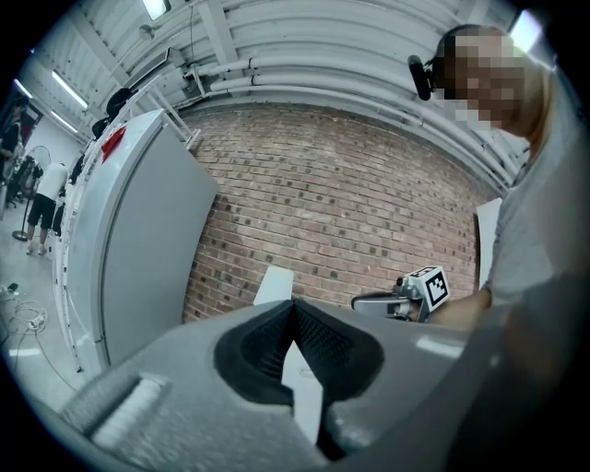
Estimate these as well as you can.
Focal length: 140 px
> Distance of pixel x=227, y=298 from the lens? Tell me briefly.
About 729 millimetres.
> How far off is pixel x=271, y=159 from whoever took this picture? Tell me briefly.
899 millimetres or so.
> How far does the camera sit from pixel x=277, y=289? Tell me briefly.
Looks like 539 millimetres.
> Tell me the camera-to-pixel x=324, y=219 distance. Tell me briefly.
I'd estimate 793 millimetres.
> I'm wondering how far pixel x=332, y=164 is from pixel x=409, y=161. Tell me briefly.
It's about 691 millimetres.
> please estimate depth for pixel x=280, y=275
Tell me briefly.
560 millimetres from the camera.
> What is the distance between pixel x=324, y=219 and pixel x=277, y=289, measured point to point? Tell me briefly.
About 468 millimetres apart.
